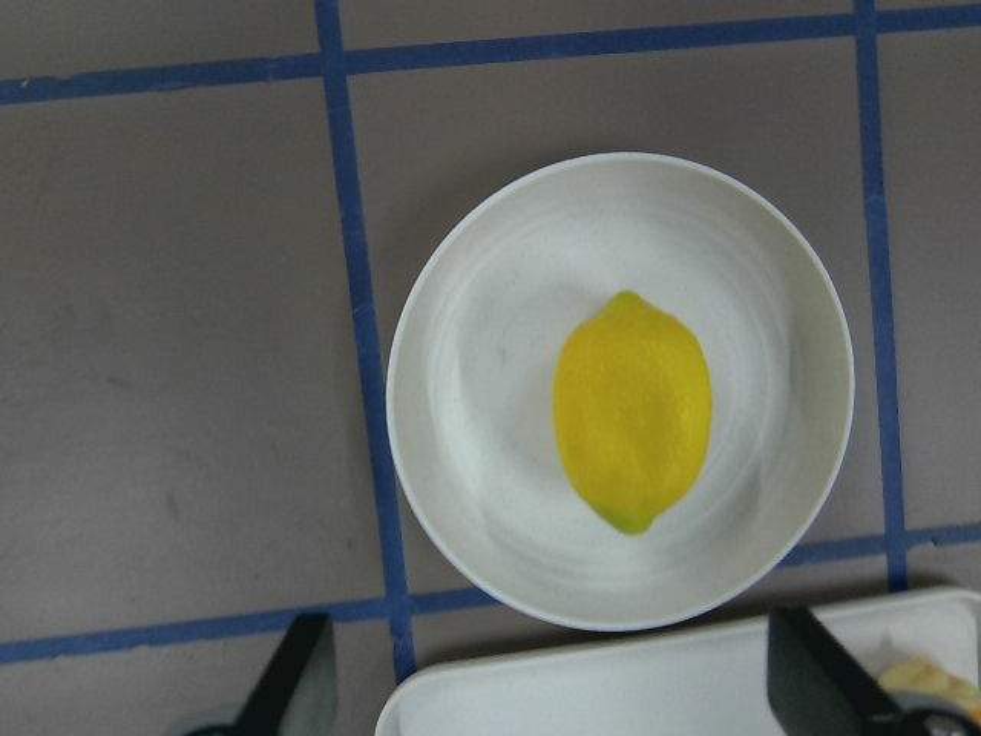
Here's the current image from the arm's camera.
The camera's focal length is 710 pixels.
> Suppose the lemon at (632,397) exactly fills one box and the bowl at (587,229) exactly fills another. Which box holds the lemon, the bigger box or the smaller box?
the smaller box
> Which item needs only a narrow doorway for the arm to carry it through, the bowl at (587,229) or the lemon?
the lemon
